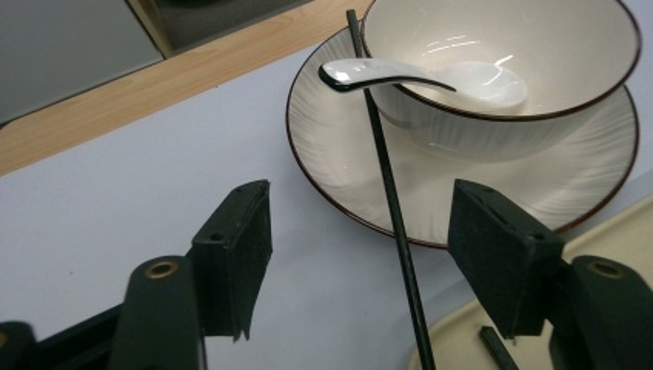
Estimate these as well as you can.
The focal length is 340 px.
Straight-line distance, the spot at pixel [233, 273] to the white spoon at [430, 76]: 12.0 cm.
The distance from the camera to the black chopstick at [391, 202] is 14.9 cm.
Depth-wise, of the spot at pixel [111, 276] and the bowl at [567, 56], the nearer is the bowl at [567, 56].
